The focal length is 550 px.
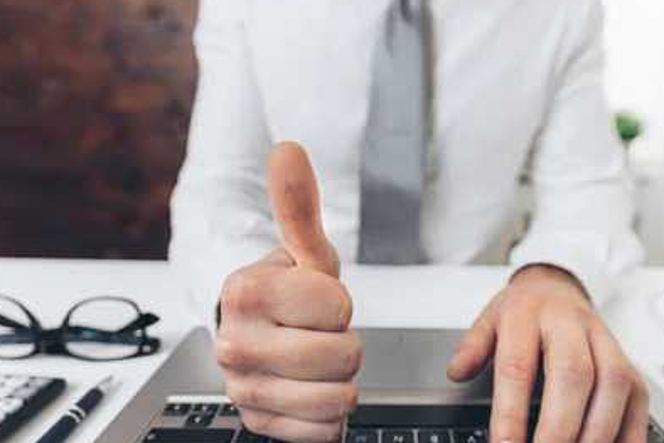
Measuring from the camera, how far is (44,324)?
0.50m

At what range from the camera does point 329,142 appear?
758mm

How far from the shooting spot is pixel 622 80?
59.1 inches

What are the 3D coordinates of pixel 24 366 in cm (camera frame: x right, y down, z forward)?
(-22, 11, 42)

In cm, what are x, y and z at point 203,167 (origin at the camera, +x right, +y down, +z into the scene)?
(-15, -6, 69)

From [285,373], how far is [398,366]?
0.37 ft

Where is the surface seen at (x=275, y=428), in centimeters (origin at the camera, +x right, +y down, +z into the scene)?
(-3, 11, 30)

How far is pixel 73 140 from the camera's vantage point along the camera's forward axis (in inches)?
64.3

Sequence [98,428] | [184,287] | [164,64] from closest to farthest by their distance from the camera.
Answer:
[98,428], [184,287], [164,64]

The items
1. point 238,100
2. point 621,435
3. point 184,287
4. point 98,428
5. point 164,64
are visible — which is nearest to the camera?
point 621,435

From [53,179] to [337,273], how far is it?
157cm

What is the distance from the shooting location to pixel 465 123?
742 millimetres

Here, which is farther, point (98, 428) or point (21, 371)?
point (21, 371)

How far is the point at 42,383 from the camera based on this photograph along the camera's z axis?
0.37 m

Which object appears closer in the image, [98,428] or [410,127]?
[98,428]

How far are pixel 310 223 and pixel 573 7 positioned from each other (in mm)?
636

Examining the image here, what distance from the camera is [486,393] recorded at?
13.6 inches

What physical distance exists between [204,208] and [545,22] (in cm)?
52

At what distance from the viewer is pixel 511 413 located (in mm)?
289

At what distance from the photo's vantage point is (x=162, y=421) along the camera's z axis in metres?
0.33

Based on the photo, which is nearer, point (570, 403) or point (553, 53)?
point (570, 403)

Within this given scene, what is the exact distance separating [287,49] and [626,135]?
974 mm

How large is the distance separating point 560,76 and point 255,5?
1.41ft
